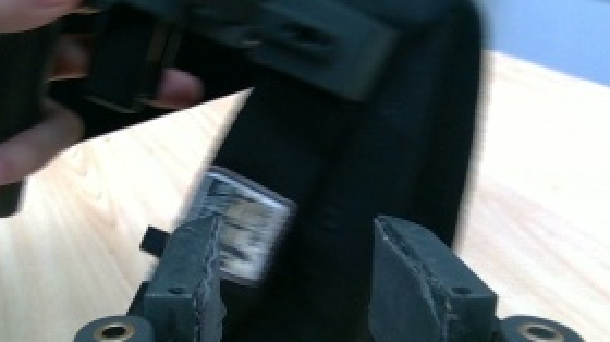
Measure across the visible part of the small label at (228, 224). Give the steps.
Physical span: about 3.1 cm
Opposite edges: (192, 206), (276, 248)
Apparent span = sqrt((276 - 192)^2 + (248 - 206)^2) = 94 px
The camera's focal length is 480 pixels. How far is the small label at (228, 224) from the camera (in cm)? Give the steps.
Depth = focal length * physical span / apparent span = 480 * 3.1 / 94 = 15.8 cm
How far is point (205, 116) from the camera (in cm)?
45.9
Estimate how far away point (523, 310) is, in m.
0.257
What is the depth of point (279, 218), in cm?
15.9
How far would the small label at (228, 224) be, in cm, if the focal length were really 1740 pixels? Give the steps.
Depth = focal length * physical span / apparent span = 1740 * 3.1 / 94 = 57.4 cm
